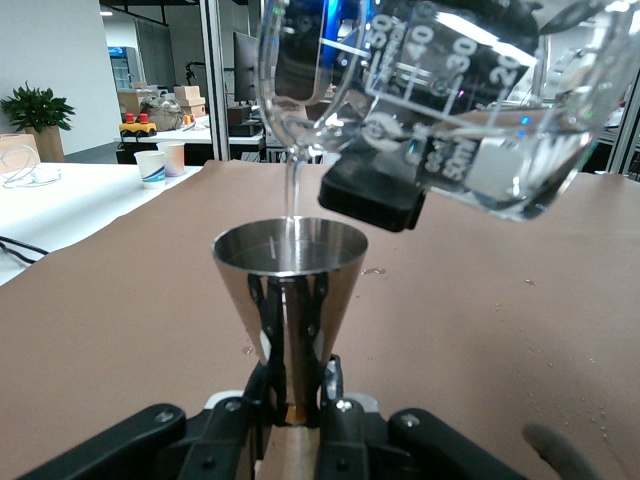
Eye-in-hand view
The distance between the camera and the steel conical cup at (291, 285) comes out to 97 millimeters.
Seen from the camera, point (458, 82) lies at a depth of 140 millimeters.
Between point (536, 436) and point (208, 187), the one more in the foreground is point (536, 436).
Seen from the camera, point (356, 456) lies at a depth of 89 millimeters.
